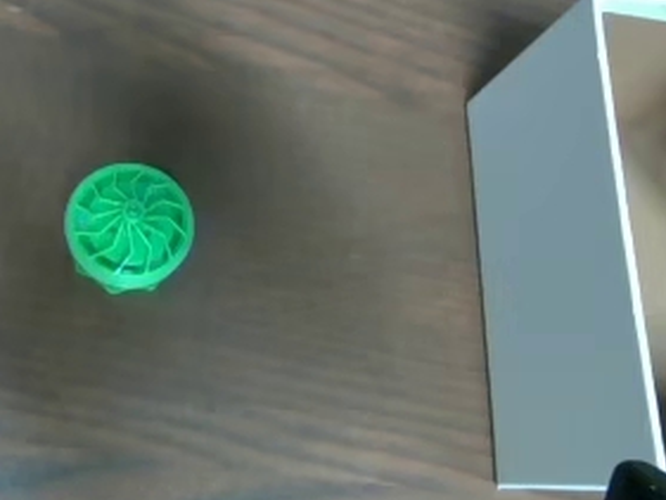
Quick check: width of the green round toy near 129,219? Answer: 5.1 cm
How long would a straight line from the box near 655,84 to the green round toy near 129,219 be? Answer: 24.4 cm
